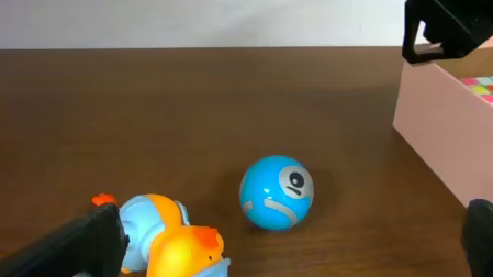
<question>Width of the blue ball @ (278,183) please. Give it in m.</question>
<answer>0.056m wide.</answer>
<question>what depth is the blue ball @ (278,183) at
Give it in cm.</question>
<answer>That's 26.1cm.</answer>
